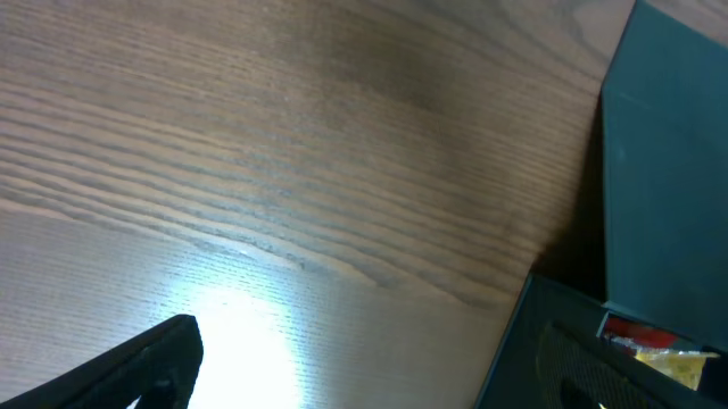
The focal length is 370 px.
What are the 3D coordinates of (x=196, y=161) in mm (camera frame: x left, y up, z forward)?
(121, 31, 259)

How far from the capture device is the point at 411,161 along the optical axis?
284mm

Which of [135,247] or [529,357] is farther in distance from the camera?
[529,357]

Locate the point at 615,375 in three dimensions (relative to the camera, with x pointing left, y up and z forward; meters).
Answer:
(-0.045, -0.031, 0.066)

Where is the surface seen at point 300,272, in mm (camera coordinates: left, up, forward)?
(50, -50, 279)

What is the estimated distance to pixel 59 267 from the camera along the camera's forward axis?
0.252 m

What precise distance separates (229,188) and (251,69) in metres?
0.085

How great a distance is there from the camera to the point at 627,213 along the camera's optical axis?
26.5 cm

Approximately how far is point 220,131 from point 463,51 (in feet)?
0.626

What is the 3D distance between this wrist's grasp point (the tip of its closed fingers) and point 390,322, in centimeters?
20.9

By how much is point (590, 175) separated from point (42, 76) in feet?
1.352

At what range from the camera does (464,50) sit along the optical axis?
282 mm

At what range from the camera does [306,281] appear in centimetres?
28.1

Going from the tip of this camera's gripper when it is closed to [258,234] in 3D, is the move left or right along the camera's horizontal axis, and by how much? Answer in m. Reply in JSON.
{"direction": "left", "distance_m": 0.079}

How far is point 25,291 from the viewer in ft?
0.821

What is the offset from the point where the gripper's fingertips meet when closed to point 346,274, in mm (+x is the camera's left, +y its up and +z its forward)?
(15, -19, 190)

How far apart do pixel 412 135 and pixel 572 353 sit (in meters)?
0.220

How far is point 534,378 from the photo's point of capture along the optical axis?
0.271 meters

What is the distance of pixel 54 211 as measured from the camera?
9.76 inches

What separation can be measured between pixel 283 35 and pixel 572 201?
26.5cm

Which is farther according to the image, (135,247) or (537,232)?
(537,232)

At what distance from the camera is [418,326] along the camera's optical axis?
0.299m

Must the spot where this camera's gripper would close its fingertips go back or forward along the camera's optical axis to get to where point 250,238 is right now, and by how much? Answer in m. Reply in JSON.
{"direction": "forward", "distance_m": 0.176}

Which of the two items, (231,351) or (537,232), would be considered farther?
(537,232)

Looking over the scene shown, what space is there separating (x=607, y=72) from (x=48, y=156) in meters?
0.425
